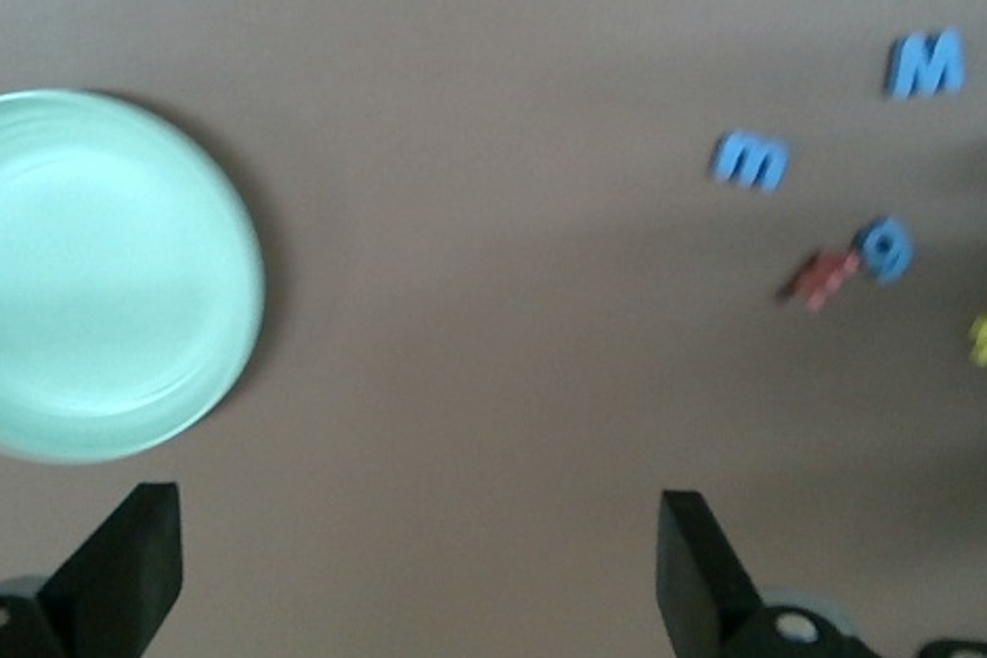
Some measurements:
Input: To centre the blue letter at (923, 61) by trimming the frame, which side should I trim, right or left?
(a) right (b) left
Output: (b) left
Input: If you had to nudge the blue letter at (923, 61) into the gripper's reach, which direction, right or left, in the camera frame would you nudge it?
(a) right (b) left
Output: (b) left
